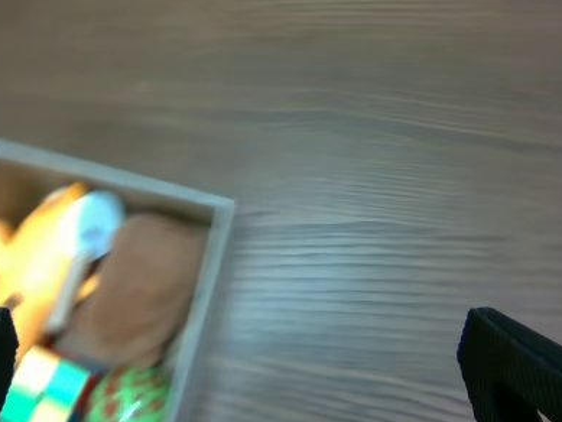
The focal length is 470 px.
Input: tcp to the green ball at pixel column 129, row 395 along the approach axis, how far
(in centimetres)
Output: Approximately 14.7 cm.
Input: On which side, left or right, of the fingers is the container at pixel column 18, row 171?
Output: Left.
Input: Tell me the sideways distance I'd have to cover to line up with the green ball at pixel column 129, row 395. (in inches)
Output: 2.7 in left.
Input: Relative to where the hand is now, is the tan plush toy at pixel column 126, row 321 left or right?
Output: Left.
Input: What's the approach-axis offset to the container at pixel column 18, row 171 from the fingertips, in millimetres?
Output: Approximately 261 mm.
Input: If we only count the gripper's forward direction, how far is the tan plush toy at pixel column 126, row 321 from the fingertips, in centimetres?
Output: Approximately 16.2 cm.
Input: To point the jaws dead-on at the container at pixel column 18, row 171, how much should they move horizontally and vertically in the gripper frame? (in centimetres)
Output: 17.0 cm left, 8.9 cm down.
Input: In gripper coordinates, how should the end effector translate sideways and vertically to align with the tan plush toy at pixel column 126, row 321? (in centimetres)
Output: 6.8 cm left, 14.9 cm down.
